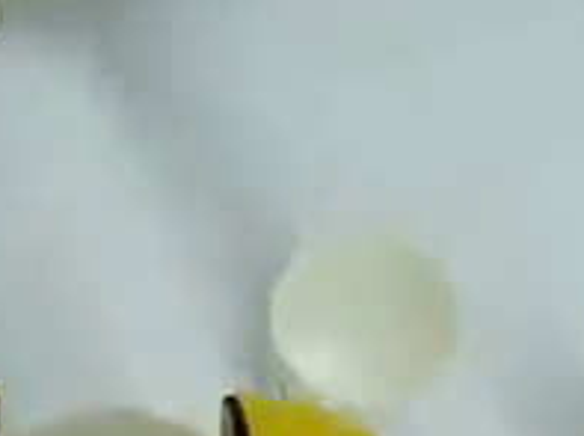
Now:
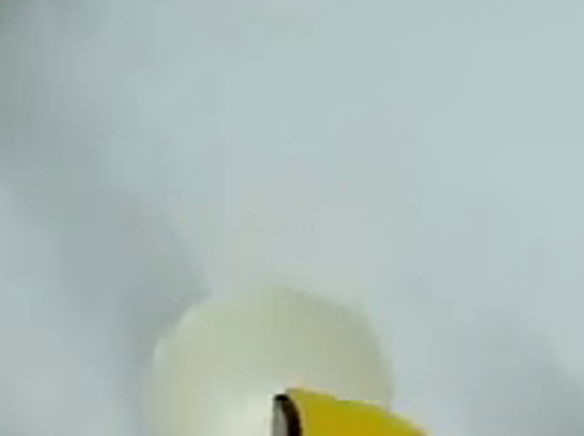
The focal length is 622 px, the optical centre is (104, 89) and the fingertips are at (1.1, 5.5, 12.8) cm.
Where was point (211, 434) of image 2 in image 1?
[306, 361]
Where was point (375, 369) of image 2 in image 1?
[447, 321]
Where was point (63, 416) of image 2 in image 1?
[171, 336]
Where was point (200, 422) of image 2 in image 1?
[297, 350]
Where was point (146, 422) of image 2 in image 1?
[250, 348]
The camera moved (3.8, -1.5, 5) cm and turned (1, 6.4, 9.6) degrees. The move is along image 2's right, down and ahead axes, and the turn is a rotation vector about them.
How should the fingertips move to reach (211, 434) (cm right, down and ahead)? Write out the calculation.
In image 1: (306, 361)
Lens distortion: too large to triangulate
Depth ≈ 15.1 cm
Right of the camera ≈ 3.0 cm
Down from the camera ≈ 9.5 cm
Offset = (right, down, depth) − fingertips = (3.0, 9.5, 15.1) − (1.1, 5.5, 12.8) = (1.9, 4.0, 2.3) cm
Between the fingers? no
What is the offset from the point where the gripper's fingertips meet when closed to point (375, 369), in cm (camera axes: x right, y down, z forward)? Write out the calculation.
In image 1: (447, 321)
Lens distortion: too large to triangulate
Depth ≈ 15.4 cm
Right of the camera ≈ 7.8 cm
Down from the camera ≈ 8.1 cm
Offset = (right, down, depth) − fingertips = (7.8, 8.1, 15.4) − (1.1, 5.5, 12.8) = (6.7, 2.6, 2.6) cm
Between the fingers? no
